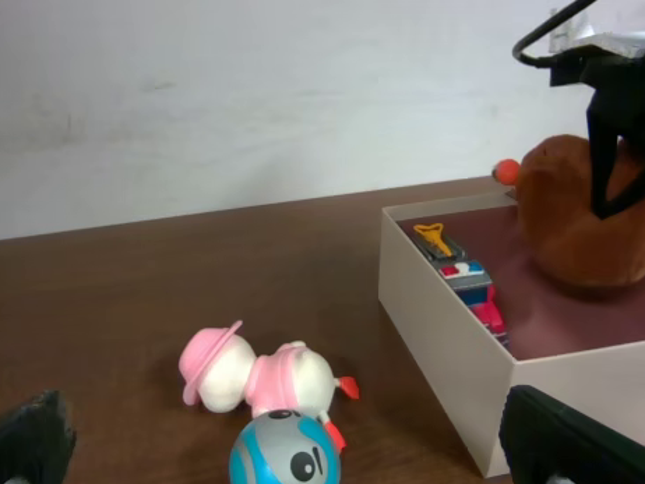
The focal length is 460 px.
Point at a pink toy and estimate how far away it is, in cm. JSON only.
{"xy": [284, 381], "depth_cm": 28.4}
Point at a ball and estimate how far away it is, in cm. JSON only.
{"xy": [284, 454], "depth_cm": 22.0}
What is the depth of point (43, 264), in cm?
52.9
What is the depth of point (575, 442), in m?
0.072
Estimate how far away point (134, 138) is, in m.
0.567
